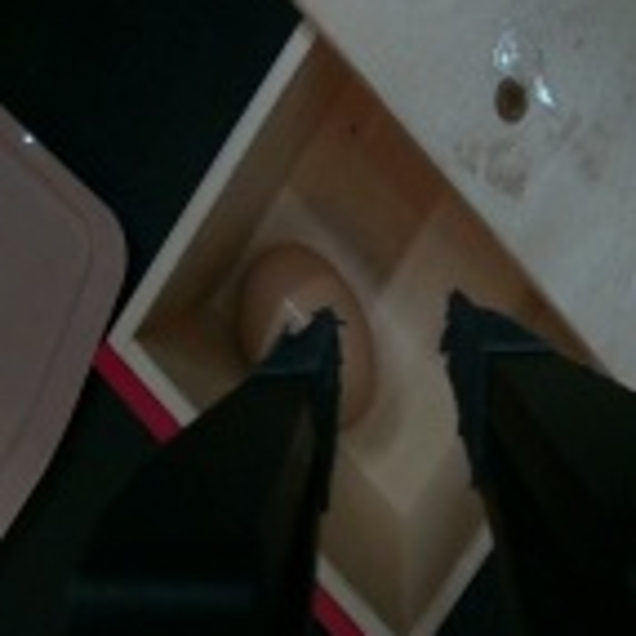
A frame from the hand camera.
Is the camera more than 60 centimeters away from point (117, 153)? No
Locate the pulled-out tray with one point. (424, 358)
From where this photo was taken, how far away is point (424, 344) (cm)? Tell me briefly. The depth of point (424, 344) is 29.2 centimeters.
